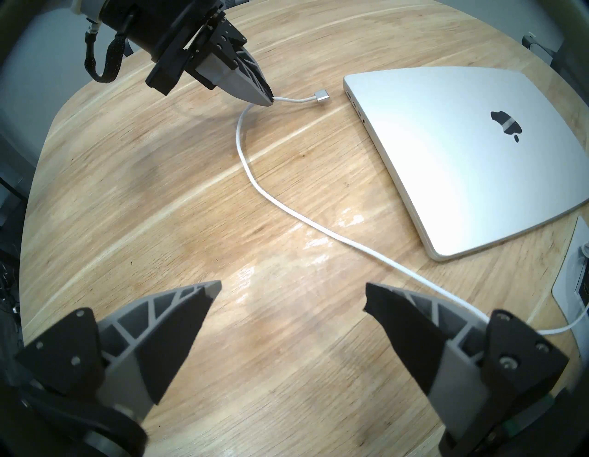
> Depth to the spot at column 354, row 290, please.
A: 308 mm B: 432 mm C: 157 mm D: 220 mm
C
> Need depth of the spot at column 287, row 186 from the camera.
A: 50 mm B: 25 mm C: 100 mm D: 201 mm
D
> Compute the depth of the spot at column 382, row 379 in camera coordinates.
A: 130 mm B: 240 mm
A
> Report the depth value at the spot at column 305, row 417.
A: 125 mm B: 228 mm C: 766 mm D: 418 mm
A
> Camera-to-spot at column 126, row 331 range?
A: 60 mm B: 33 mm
A
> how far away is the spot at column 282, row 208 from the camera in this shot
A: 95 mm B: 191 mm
B
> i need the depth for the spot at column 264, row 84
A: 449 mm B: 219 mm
B
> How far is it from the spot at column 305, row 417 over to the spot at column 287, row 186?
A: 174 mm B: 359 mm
A
